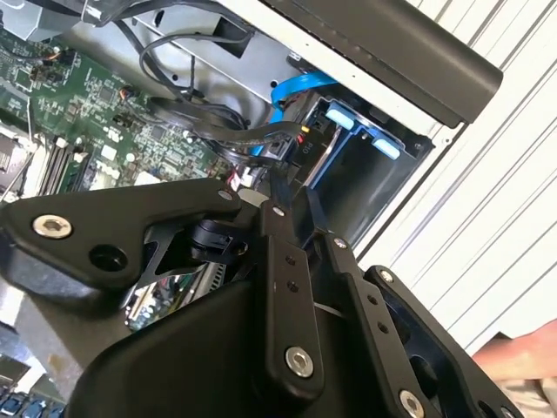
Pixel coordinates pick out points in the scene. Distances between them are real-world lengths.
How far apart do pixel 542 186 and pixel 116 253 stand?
41.5cm

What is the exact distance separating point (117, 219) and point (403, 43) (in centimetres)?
15.7

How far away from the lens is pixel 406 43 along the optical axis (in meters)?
0.168

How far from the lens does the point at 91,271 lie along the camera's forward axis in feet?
0.213

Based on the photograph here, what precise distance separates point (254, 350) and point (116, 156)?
1.107 ft

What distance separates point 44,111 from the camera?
34.2 cm

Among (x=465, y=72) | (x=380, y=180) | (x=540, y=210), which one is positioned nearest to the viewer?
(x=465, y=72)

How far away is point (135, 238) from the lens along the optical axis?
0.253ft

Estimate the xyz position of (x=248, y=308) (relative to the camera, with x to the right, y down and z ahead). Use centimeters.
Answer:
(-0.7, 2.4, 8.2)

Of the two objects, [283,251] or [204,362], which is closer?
[204,362]

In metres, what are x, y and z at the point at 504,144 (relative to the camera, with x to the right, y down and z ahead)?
(0.225, -0.062, 0.338)

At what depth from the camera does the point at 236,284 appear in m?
0.088

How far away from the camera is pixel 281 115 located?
0.777 feet

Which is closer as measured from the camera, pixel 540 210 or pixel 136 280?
pixel 136 280

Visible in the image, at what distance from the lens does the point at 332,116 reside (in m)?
0.193

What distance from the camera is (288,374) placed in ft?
0.201

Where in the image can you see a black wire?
(260, 135)

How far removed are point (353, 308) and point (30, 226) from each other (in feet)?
0.246
